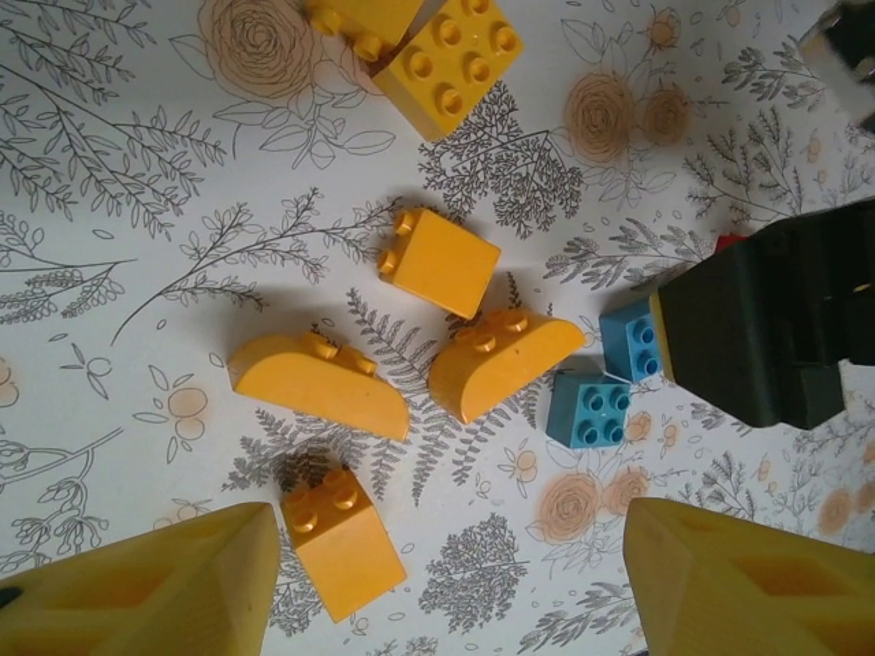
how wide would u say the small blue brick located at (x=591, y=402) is ~34 millimeters
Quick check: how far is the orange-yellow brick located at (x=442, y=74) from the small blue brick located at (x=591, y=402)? ~151 millimeters
